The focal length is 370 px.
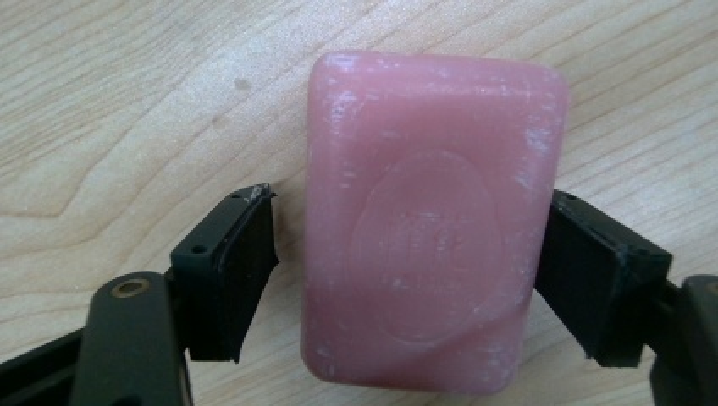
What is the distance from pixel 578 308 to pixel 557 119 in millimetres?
38

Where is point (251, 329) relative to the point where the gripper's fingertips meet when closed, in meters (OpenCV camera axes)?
(-0.044, 0.032, 0.003)

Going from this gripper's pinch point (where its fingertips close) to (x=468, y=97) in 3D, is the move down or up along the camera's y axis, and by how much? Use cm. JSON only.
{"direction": "up", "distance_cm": 2.7}

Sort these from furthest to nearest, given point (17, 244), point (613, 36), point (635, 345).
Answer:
point (17, 244)
point (613, 36)
point (635, 345)

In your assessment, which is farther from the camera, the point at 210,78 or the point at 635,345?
the point at 210,78

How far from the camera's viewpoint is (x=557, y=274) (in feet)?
0.26

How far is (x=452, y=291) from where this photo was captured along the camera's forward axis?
0.08m

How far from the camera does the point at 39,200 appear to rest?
10.8 cm

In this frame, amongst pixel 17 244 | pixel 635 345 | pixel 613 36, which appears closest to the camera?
pixel 635 345

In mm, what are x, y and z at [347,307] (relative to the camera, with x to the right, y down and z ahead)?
(-3, 23, 82)

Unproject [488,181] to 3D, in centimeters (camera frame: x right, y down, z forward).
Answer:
(2.6, -0.4, 7.3)

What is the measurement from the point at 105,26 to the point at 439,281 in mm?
106

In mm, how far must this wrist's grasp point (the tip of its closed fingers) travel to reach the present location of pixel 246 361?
64

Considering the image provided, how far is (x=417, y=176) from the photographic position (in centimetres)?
7.4

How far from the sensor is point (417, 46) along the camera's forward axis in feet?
0.31

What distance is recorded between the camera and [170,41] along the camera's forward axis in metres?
0.10

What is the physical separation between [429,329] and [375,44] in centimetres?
7.1

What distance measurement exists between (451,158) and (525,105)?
1.6cm

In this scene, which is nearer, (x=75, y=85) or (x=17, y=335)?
(x=75, y=85)

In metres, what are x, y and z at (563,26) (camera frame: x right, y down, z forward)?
(0.051, -0.044, 0.091)

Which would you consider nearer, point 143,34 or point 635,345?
point 635,345

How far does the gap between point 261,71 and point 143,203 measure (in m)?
0.05

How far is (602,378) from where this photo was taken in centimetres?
11.6

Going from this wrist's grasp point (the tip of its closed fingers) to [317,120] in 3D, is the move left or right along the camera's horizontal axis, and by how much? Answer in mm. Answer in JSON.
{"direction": "left", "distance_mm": 18}

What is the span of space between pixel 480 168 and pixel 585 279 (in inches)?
1.17

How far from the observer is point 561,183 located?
0.10m

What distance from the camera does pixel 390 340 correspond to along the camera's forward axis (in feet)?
0.27
